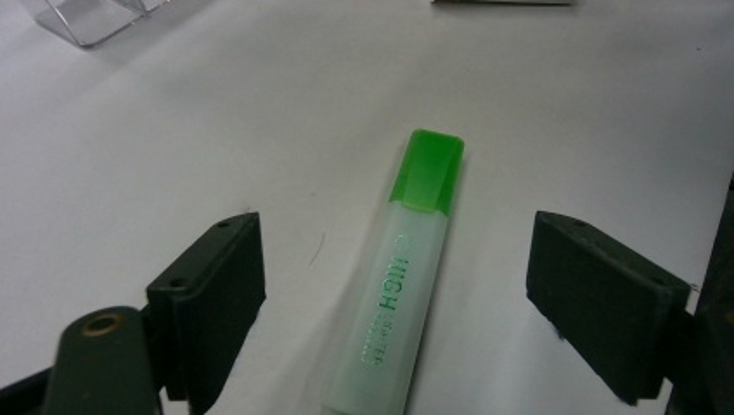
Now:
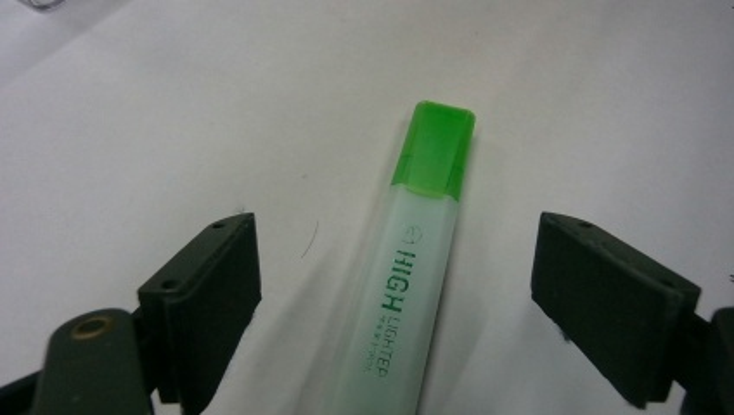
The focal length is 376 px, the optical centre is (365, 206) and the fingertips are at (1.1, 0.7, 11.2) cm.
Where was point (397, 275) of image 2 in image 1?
[393, 278]
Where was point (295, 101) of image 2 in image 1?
[306, 127]
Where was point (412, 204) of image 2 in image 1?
[407, 218]
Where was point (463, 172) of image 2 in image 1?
[452, 190]
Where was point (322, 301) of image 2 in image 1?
[326, 303]
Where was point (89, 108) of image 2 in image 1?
[124, 132]
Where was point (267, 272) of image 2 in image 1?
[276, 276]
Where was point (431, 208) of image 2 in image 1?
[424, 221]
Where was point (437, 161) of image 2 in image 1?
[429, 181]
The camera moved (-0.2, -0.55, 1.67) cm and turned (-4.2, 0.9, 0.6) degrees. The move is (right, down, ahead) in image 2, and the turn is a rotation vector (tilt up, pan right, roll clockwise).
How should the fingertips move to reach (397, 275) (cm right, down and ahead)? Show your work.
Same point in image 1: (393, 278)
Lens distortion: small
With the camera's turn undone = (393, 278) rotated by (4.2, -0.9, -0.6) degrees = (387, 249)
Shift in y = 249 − 275 = -26 px
Pixels from centre = 249 − 206 = 43 px
Depth = (focal length × move down − pixels from centre × move ahead) / shift = (376 × (-0.55) − 43 × 1.67) / (-26) = (-206.8 − 71.81) / (-26) = -278.61 / (-26) = 10.7 cm
Right of the camera = (x − centre x) × depth / focal length = (397 − 365) × 10.7 / 376 = 0.9 cm
Down from the camera = (y − centre y) × depth / focal length = (275 − 206) × 10.7 / 376 = 2.0 cm
From the fingertips = (right, down, depth) − fingertips = (0.9, 2.0, 10.7) − (1.1, 0.7, 11.2) = (-0.2, 1.3, -0.5) cm
Between the fingers? maybe
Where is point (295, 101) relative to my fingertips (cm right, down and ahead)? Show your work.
Same point in image 1: (306, 127)
Lens distortion: small
With the camera's turn undone = (306, 127) rotated by (4.2, -0.9, -0.6) degrees = (298, 98)
Shift in x = 298 − 295 = 3 px, too small to triangulate
Estimated depth ≈ 16.0 cm
Right of the camera = (x − centre x) × depth / focal length = (295 − 365) × 16.0 / 376 = -3.0 cm
Down from the camera = (y − centre y) × depth / focal length = (101 − 206) × 16.0 / 376 = -4.5 cm
From the fingertips = (right, down, depth) − fingertips = (-3.0, -4.5, 16.0) − (1.1, 0.7, 11.2) = (-4.1, -5.2, 4.8) cm
Between the fingers? no
